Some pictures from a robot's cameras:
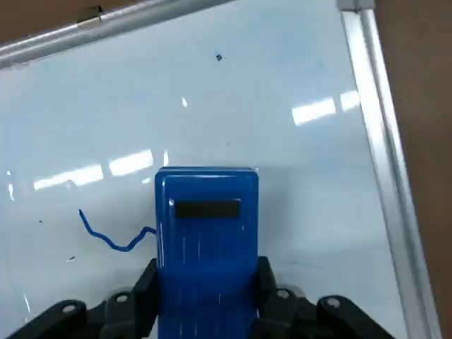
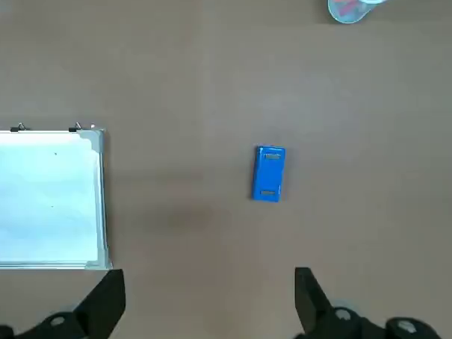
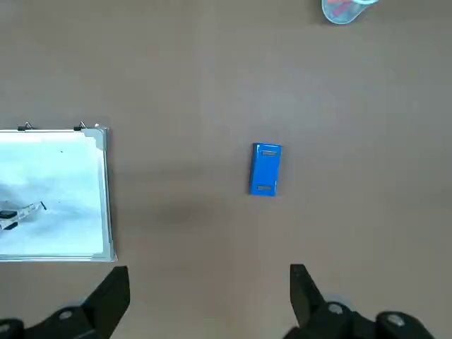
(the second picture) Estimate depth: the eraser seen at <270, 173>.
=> 56.6 centimetres
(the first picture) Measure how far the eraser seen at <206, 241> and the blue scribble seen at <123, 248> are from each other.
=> 8.8 centimetres
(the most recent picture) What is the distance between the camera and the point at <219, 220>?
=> 61.2 centimetres
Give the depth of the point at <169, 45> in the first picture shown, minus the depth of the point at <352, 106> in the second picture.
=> -40.4 centimetres
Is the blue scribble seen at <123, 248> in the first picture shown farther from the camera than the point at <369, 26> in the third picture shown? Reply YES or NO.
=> NO
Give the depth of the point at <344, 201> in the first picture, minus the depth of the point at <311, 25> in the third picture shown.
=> -39.0 centimetres
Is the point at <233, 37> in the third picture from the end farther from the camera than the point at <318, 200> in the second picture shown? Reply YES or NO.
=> NO
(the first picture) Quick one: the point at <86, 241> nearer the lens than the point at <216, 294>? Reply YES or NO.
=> NO
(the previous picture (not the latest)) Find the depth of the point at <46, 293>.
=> 63.9 centimetres
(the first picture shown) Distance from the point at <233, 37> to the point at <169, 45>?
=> 4.2 centimetres
